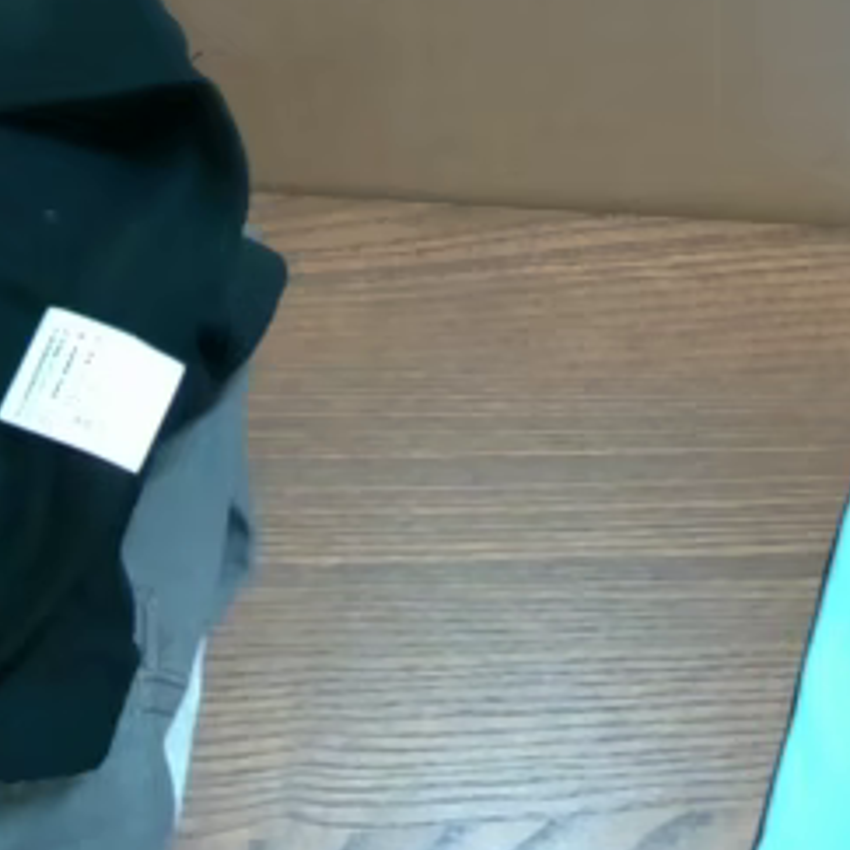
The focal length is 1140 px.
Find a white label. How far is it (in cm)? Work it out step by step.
Location: (96, 383)
Opposite edges: (22, 360), (161, 416)
Span in pixels = √((161 - 22)² + (416 - 360)²) = 150 px
True span ≈ 3.2 cm
Distance from the camera = focal length · true span / span in pixels = 1140 · 3.2 / 150 = 24.3 cm
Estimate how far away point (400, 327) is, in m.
0.454
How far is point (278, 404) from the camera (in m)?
0.425
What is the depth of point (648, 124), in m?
0.461
